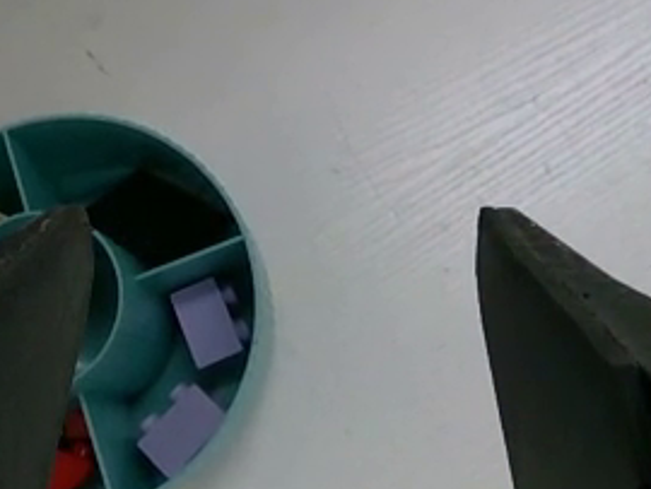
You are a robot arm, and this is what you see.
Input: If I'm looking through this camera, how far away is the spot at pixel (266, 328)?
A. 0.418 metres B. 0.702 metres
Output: A
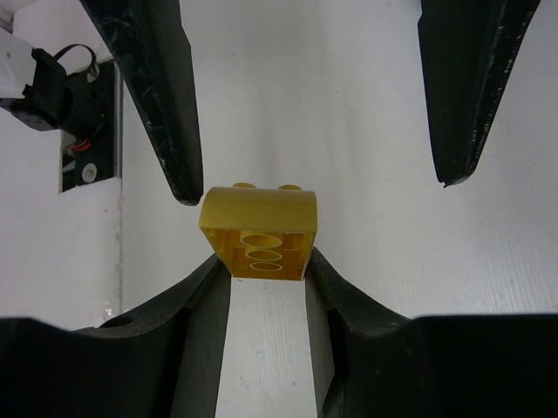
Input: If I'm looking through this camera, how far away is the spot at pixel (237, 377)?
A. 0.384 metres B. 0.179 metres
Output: A
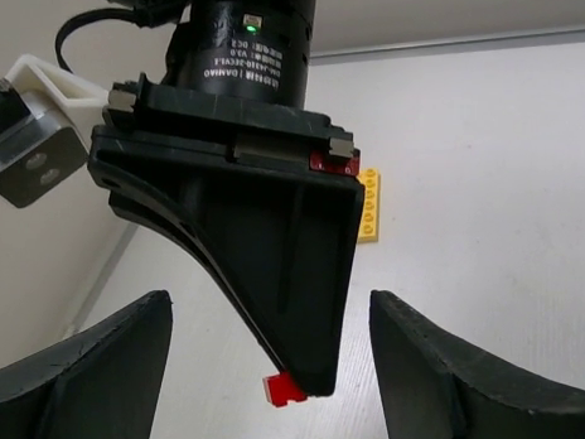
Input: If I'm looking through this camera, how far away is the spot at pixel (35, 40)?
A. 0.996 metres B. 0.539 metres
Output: B
